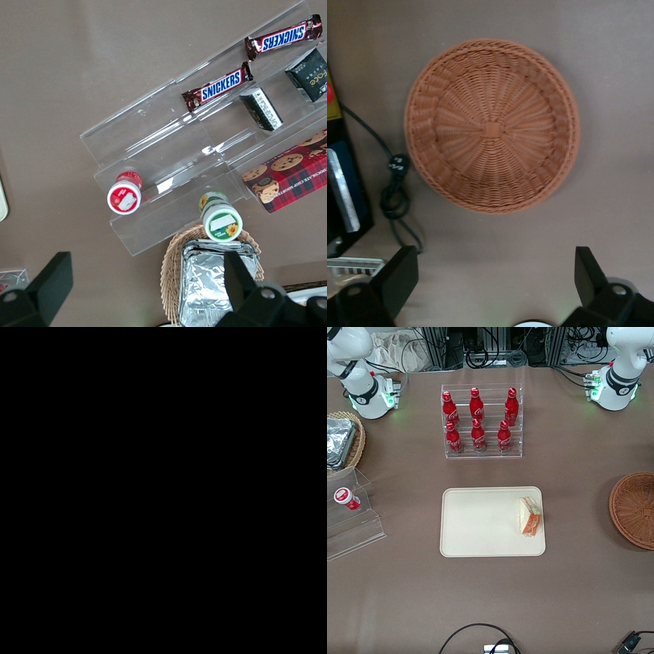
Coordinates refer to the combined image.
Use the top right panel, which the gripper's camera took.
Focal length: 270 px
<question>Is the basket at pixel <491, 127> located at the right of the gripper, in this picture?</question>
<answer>no</answer>
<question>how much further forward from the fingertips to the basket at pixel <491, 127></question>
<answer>roughly 33.4cm</answer>
